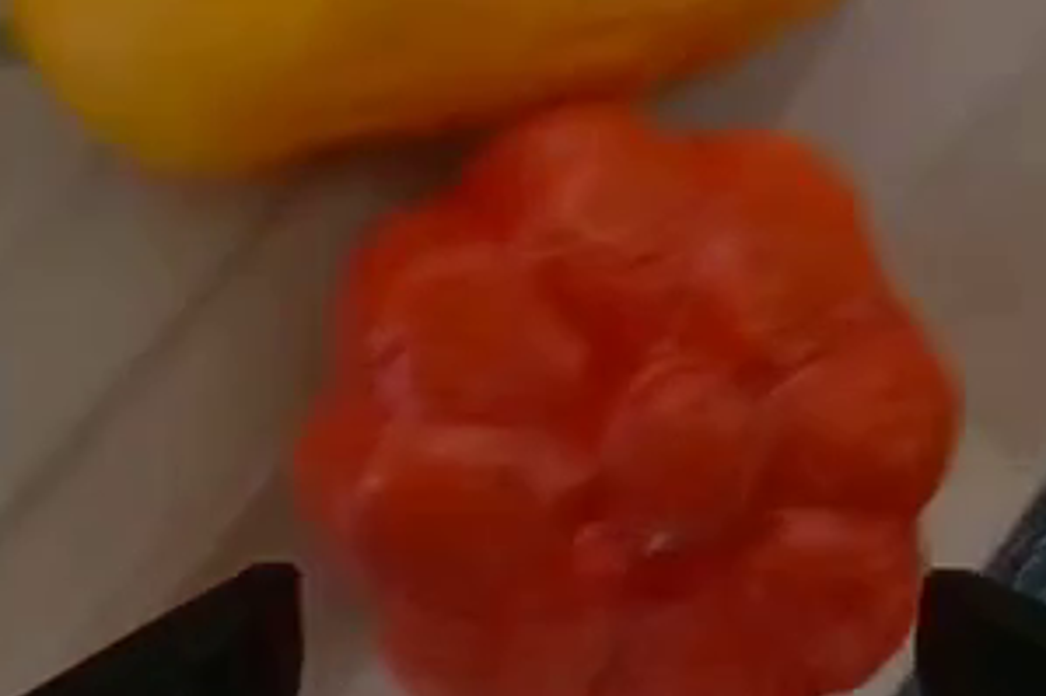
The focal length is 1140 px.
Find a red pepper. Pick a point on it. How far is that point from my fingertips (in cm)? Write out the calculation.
Where the fingertips would meet: at (630, 631), depth ≈ 11.0 cm
Red pepper: at (624, 456), depth ≈ 10.6 cm
Forward = object depth − fingertip depth = 10.6 − 11.0 = -0.4 cm
Right of the fingertips ≈ -0.1 cm
Down from the fingertips ≈ -1.7 cm
Straight-line distance = √(forward² + right² + down²) = √((-0.4)² + (-0.1)² + (-1.7)²) = 1.7 cm
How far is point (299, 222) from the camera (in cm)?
14.9
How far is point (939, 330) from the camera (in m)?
0.172
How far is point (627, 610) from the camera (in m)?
0.109
